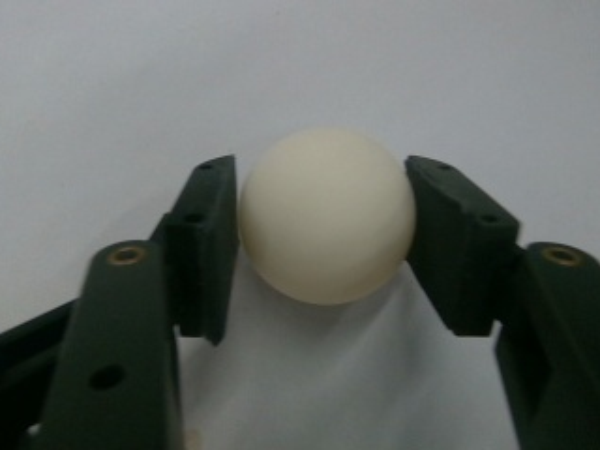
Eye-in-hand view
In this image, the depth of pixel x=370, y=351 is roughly 10.1 centimetres.
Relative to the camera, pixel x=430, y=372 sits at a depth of 10.0 centimetres.
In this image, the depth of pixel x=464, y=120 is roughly 13.3 centimetres.
